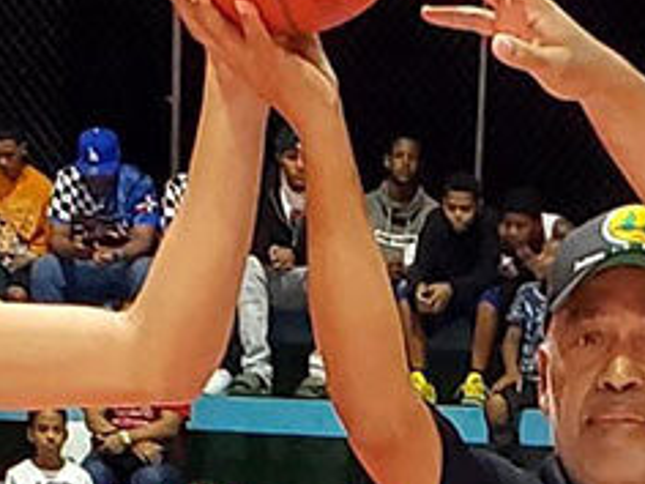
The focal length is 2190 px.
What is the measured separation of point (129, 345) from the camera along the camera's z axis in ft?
9.40

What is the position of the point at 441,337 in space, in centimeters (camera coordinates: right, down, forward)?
(70, 56, 1281)

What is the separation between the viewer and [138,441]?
11.2 metres

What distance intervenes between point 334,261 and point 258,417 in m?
9.97

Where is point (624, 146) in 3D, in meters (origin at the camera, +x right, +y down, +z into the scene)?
(0.38, -0.12, 2.77)

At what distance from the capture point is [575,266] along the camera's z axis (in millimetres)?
2766

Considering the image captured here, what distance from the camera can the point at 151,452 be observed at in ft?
36.4

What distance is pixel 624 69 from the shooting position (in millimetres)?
2745

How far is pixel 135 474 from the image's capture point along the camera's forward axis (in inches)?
434

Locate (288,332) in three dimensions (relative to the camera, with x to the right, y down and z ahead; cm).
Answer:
(-20, 54, 1308)

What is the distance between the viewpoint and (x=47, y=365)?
291cm

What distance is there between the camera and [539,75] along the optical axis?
105 inches

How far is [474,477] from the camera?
278cm

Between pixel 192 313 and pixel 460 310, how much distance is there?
33.0 feet

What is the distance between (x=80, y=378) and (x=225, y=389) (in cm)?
1005

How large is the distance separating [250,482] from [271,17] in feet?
31.7

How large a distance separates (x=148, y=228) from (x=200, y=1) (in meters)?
10.2
